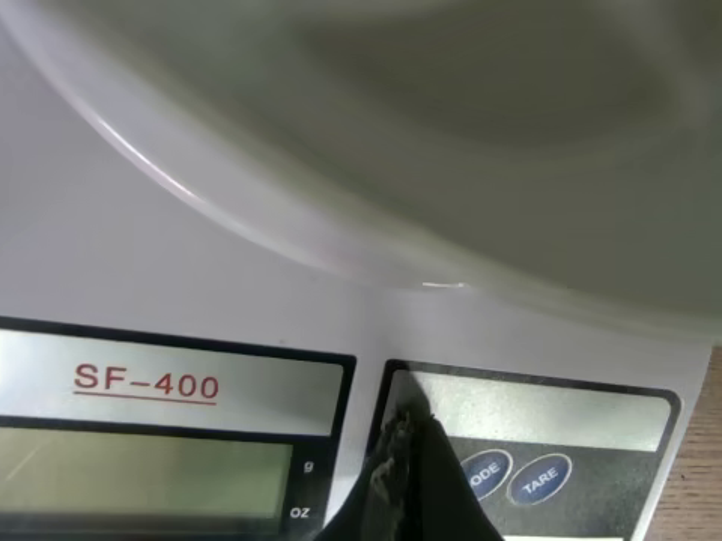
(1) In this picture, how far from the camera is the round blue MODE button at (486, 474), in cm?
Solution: 10.3 centimetres.
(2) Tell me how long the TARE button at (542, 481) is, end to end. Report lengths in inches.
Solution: 0.6 inches.
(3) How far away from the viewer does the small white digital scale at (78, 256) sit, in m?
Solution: 0.076 metres.
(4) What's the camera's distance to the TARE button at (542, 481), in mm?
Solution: 107 millimetres.
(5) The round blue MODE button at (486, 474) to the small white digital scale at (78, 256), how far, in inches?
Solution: 3.4 inches.
